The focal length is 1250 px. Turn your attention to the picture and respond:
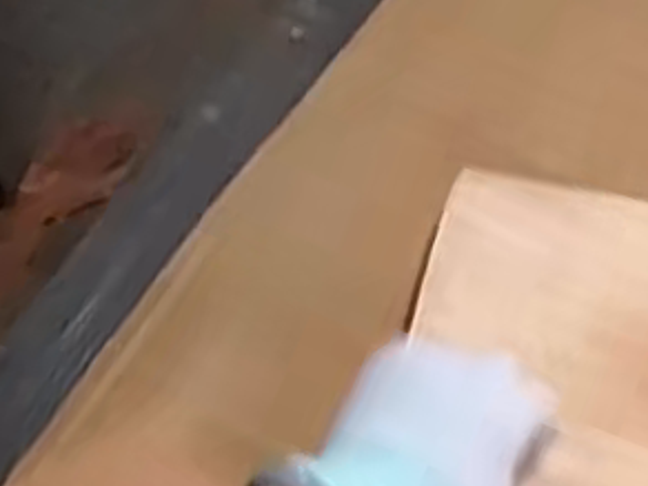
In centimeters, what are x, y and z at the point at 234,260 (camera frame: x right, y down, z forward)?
(-5.1, 1.0, 75.1)

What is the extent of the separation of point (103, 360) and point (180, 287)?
0.059m

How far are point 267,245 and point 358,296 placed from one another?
2.39 inches

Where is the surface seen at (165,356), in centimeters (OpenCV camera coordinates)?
(-8.8, 6.4, 73.4)

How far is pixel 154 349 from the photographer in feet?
2.419

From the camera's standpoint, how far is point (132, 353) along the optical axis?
73.9 cm

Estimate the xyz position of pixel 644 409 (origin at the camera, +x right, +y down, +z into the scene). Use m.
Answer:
(0.169, 0.088, 0.647)

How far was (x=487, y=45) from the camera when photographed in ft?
2.550

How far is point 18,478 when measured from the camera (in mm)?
689

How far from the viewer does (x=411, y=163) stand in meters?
0.761

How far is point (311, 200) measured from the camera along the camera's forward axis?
757 millimetres

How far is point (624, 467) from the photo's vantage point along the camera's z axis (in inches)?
24.91

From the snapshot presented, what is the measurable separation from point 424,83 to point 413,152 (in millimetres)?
44

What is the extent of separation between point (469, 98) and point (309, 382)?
0.198 meters

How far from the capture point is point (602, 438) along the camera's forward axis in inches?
25.20

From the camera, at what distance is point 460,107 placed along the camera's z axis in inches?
30.19
